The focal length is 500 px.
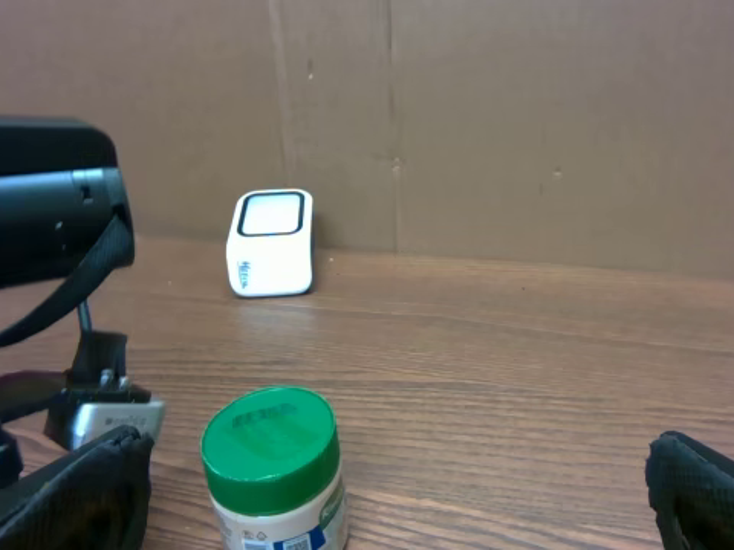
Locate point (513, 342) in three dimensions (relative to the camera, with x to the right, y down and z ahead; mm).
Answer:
(136, 63, 450)

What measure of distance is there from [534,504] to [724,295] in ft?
1.23

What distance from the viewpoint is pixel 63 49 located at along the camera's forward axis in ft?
2.29

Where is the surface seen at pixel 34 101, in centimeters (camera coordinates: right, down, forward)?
(-47.5, -25.0, 75.2)

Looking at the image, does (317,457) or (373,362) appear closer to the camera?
(317,457)

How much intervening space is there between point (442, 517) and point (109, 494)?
248 millimetres

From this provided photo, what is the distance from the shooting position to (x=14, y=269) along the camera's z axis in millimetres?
207

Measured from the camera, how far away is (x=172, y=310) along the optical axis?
0.55 meters

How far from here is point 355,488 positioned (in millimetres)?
318

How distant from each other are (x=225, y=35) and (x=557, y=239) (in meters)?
0.47

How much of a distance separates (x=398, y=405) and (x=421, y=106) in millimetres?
354

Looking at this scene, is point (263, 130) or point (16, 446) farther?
point (263, 130)

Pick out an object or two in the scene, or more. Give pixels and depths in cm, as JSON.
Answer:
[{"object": "jar", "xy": [271, 468], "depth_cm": 22.9}]

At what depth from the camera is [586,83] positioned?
1.663 ft

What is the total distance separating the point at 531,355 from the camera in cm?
43.1

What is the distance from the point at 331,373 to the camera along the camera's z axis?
42.9 cm

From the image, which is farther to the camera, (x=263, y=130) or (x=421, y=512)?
(x=263, y=130)

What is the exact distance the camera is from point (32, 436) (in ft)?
1.27
